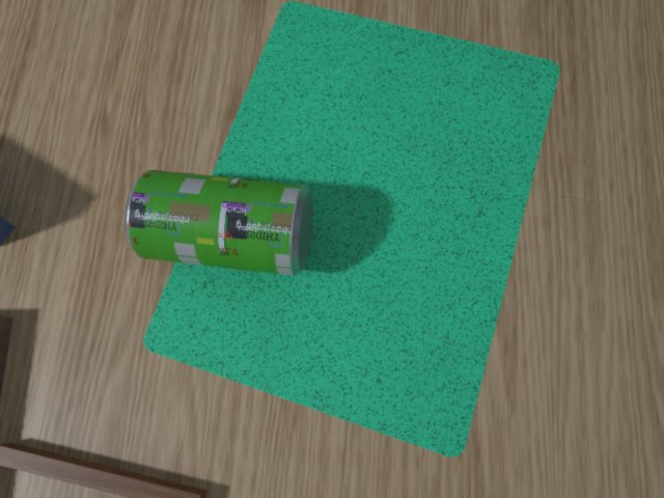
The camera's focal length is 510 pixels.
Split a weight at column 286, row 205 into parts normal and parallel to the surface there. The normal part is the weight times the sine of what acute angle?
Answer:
79 deg
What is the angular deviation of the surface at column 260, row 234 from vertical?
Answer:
63 deg
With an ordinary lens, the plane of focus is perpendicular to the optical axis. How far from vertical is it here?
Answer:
74 deg
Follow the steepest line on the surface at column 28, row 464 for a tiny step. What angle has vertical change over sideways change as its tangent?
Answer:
0 deg
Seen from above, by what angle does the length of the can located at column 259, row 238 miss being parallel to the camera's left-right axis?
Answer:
7 deg
